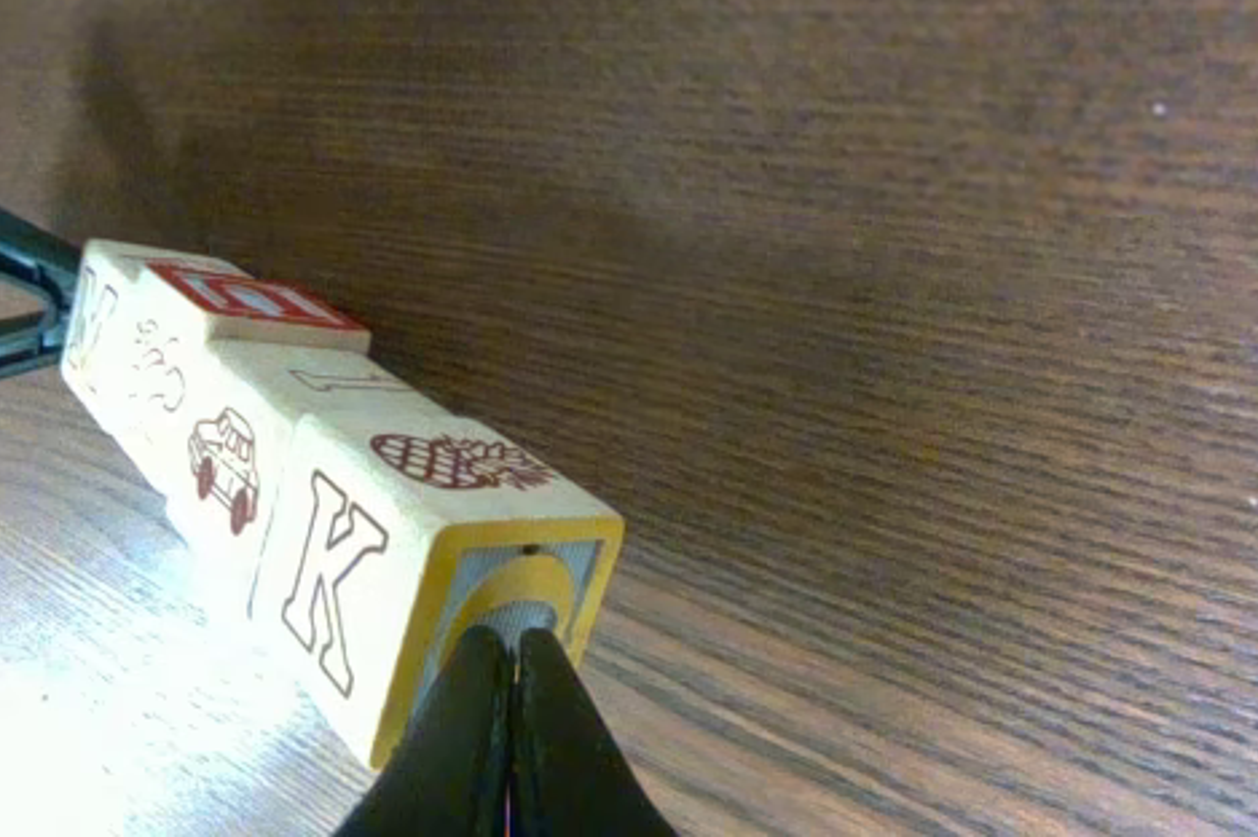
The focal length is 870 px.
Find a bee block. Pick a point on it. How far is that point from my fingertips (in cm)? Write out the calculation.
Where the fingertips would meet: at (500, 670), depth ~ 9.5 cm
Bee block: at (435, 537), depth ~ 9.2 cm
Ahead = object depth - fingertip depth = 9.2 - 9.5 = -0.3 cm
Right of the fingertips ~ -0.7 cm
Down from the fingertips ~ -1.5 cm
Straight-line distance = sqrt(ahead**2 + right**2 + down**2) = sqrt((-0.3)**2 + (-0.7)**2 + (-1.5)**2) = 1.7 cm
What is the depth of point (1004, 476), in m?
0.109
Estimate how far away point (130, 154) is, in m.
0.214
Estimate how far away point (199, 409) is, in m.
0.131
